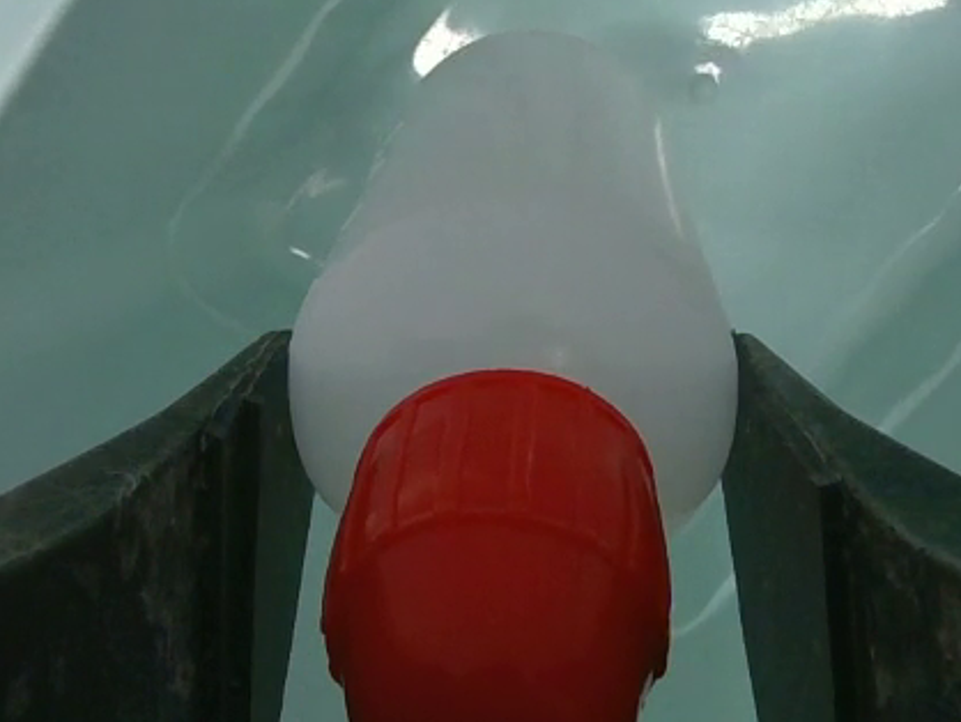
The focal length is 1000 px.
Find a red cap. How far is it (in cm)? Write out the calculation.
Location: (495, 555)
Edges: (329, 570), (667, 570)
Apparent size = 667 − 329 = 338 px
Real size ≈ 3.1 cm
Depth = focal length × real size / apparent size = 1000 × 3.1 / 338 = 9.2 cm
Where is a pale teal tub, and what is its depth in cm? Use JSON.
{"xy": [10, 106], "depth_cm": 15.4}
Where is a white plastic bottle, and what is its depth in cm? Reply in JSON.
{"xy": [516, 221], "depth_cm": 11.8}
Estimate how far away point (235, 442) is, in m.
0.108
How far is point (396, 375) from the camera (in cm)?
11.2
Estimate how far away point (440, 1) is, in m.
0.283
